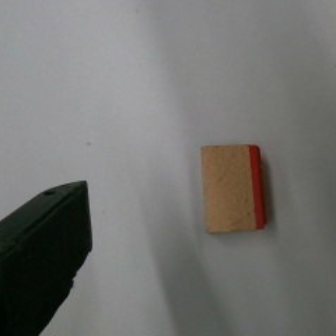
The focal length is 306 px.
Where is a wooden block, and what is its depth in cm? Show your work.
Pixel: (234, 188)
Edge pixels: (231, 145), (236, 231)
Apparent size = sqrt((236 - 231)^2 + (231 - 145)^2) = 86 px
Physical size ≈ 3.4 cm
Distance from the camera = focal length * physical size / apparent size = 306 * 3.4 / 86 = 12.1 cm
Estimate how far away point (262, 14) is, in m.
0.156
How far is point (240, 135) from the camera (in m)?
0.143
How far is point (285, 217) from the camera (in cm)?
13.5
